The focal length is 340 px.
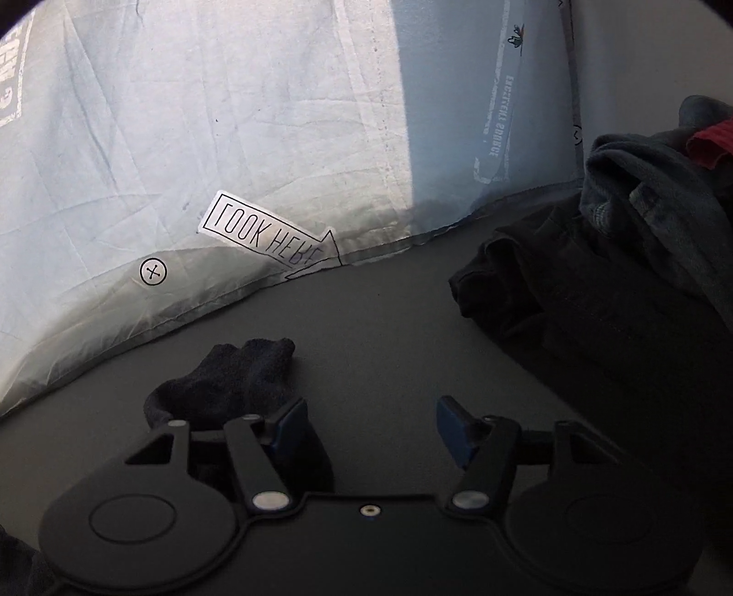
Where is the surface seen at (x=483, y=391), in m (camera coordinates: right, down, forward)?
(0.059, 0.040, 0.178)

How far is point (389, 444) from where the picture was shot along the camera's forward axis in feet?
0.551

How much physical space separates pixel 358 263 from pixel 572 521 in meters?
0.266

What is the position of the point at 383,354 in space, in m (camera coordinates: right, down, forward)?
(0.005, 0.022, 0.214)

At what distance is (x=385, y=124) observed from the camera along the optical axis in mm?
264

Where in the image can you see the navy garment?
(229, 380)

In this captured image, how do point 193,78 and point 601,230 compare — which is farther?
point 193,78

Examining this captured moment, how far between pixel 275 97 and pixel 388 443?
0.262m

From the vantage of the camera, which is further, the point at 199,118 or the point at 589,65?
the point at 589,65

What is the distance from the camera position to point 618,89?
0.246 metres

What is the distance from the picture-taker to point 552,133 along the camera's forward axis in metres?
0.288

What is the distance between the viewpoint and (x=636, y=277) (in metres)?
0.131

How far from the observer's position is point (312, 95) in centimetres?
23.2

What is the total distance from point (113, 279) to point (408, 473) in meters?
0.311

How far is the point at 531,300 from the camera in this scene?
0.195 metres

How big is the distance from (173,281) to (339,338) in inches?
7.09

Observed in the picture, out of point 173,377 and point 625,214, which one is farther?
point 173,377

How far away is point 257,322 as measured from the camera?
0.265m
